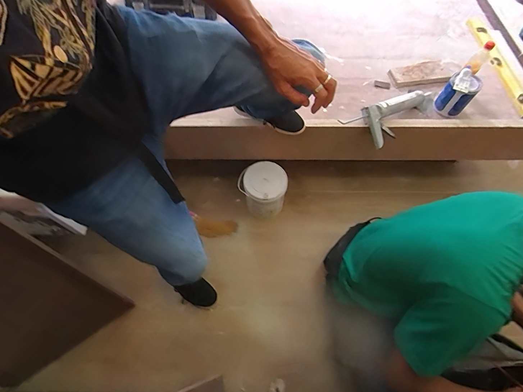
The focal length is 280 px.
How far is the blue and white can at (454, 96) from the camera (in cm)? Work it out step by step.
Edges: (474, 74), (438, 114)
Real size ≈ 19.4 cm
Apparent size = √((474 − 438)² + (114 − 74)²) = 54 px
Depth = focal length × real size / apparent size = 280 × 19.4 / 54 = 100.6 cm
